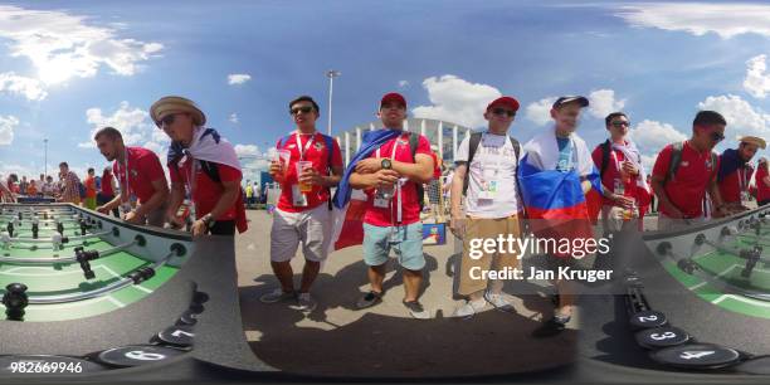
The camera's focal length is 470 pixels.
Grasp planning: width of the man wearing flag cape near (561, 196)?

About 0.52 meters, judging by the image.

Report the longest visible dimension of the man holding cup near (302, 201).

My estimate is 1.49 meters.

The man holding cup near (302, 201) — depth?

3.37 meters or so.

